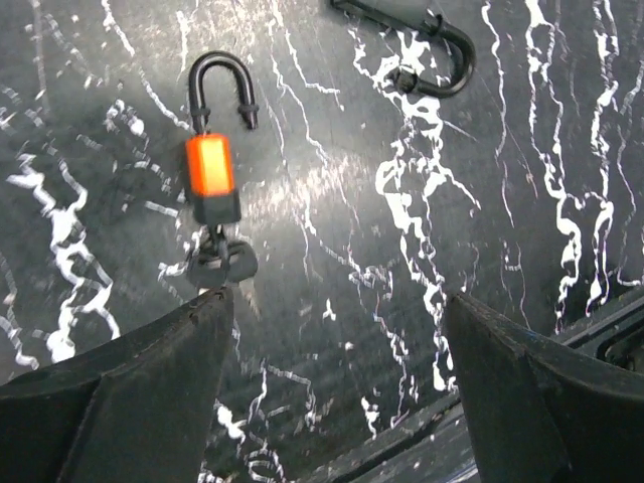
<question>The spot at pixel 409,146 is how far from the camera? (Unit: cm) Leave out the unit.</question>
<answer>28.3</answer>
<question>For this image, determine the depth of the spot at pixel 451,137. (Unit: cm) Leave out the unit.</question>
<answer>29.2</answer>
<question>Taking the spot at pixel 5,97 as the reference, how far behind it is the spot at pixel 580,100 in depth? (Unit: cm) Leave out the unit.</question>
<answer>11.3</answer>
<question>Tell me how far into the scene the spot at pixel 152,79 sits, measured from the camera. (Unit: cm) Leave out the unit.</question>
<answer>22.4</answer>
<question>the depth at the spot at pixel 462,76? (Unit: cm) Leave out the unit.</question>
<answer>27.4</answer>
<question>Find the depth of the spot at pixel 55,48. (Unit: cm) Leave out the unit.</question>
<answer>20.7</answer>
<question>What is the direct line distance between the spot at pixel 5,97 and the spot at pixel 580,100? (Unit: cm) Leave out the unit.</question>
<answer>36.3</answer>
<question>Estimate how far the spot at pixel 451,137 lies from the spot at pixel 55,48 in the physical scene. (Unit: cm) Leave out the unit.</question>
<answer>22.9</answer>
